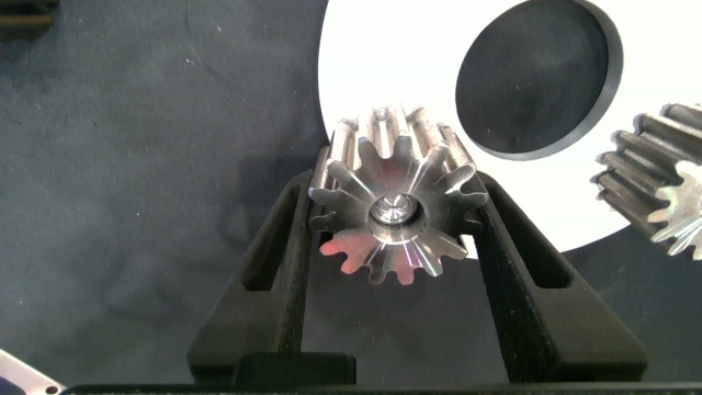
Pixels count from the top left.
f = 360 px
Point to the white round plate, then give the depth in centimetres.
(362, 66), 11 cm
